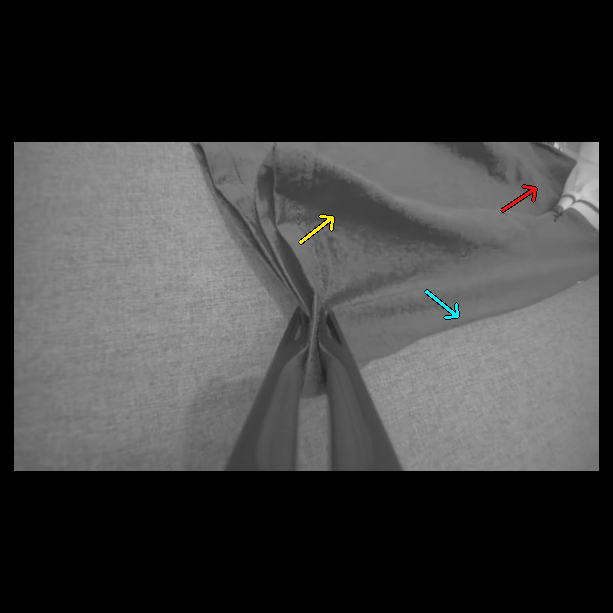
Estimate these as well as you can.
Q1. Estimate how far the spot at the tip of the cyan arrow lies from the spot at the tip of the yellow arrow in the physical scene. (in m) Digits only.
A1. 0.096

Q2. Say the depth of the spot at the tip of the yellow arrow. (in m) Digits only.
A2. 0.134

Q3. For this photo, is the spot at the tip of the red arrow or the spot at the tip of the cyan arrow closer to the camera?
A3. spot at the tip of the cyan arrow

